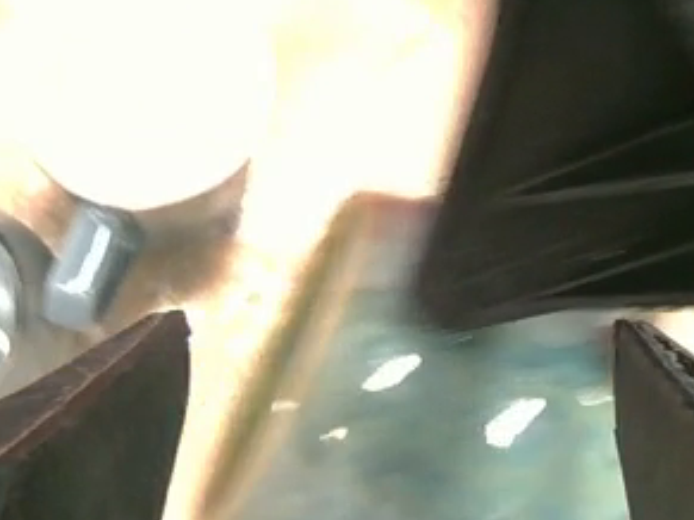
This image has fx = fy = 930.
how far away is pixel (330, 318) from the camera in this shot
Approximately 0.181 metres

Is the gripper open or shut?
Open

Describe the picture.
A blurry, overexposed close-up shows two dark gripper fingers near a shiny blue-green surface, with a large black object at the upper right, and a bright white rounded shape and a small grey object at the left.

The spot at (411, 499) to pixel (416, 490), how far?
Approximately 0.002 metres

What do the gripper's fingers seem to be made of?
Dark plastic or rubber

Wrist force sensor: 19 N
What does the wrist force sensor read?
19 N

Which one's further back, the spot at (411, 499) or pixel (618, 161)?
The spot at (411, 499)

